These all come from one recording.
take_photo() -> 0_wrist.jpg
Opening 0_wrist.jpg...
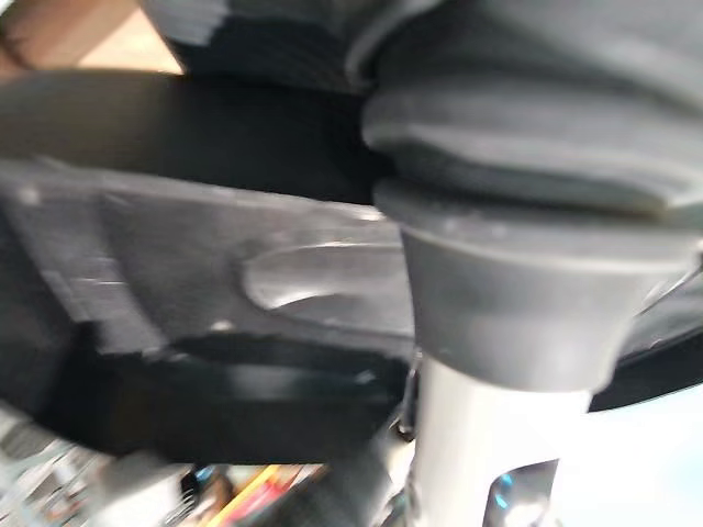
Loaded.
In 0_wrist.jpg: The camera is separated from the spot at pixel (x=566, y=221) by 0.038 m.
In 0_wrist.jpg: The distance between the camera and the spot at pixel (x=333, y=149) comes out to 0.078 m.
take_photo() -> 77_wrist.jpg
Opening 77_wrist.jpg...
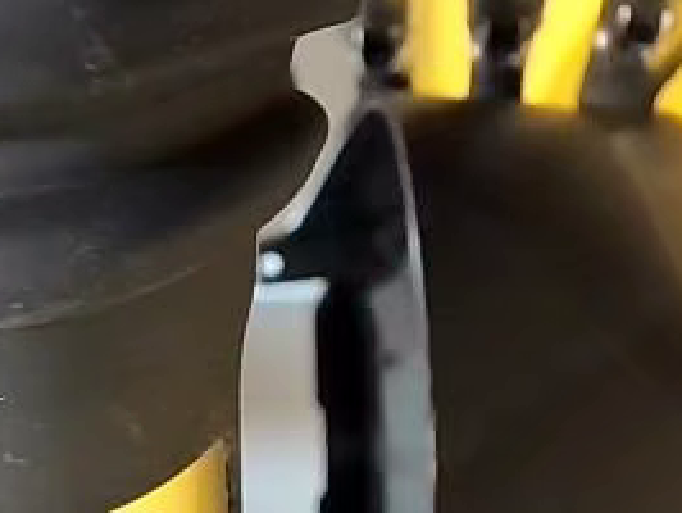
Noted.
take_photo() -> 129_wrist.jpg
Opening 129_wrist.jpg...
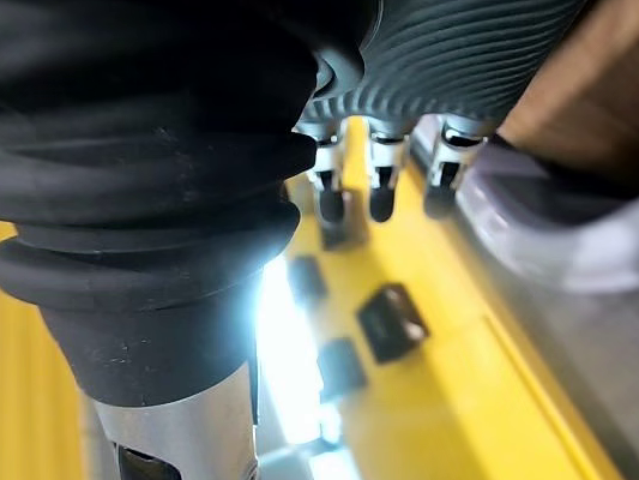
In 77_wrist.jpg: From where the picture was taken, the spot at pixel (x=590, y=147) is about 0.117 m away.
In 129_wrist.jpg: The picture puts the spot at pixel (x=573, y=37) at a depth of 0.154 m.
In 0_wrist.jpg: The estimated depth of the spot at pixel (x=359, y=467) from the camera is 0.137 m.
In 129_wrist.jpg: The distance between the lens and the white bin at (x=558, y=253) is 0.172 m.
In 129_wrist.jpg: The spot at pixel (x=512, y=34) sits 0.071 m from the camera.
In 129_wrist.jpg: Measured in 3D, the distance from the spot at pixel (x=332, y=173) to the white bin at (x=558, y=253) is 0.118 m.
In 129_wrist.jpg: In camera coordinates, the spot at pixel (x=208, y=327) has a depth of 0.073 m.
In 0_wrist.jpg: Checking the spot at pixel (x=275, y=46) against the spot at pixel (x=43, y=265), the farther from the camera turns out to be the spot at pixel (x=43, y=265).
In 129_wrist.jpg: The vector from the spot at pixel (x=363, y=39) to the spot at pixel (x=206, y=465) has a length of 0.099 m.
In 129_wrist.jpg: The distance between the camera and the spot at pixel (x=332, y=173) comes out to 0.154 m.
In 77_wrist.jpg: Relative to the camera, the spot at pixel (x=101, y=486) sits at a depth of 0.074 m.
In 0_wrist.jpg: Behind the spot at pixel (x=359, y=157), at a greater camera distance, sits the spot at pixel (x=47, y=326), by 0.070 m.
